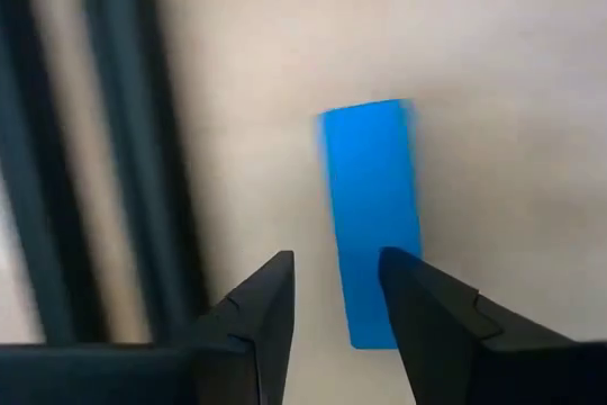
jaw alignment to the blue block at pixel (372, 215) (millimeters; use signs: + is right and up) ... 10, 18
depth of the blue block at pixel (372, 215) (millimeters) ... 103
